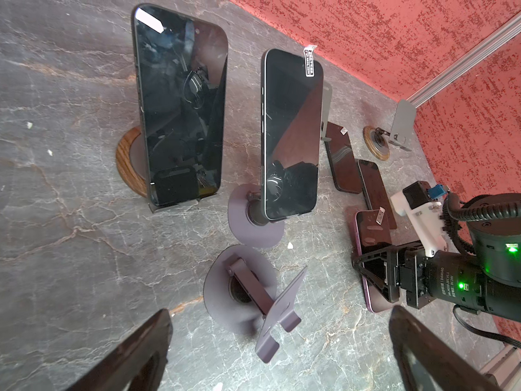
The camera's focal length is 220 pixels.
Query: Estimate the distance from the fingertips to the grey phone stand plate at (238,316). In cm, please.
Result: Roughly 16.2cm.
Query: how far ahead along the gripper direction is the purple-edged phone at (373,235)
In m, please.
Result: 0.227m.
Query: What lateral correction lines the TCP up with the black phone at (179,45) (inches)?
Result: Just about 2.9in to the left.
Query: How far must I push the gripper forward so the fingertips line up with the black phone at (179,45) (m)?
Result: 0.134m forward.
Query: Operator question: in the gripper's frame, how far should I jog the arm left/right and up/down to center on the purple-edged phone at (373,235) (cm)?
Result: Shift 15.3cm to the right and 12.7cm down.
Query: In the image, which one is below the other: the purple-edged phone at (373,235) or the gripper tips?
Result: In the image, the gripper tips are below the purple-edged phone at (373,235).
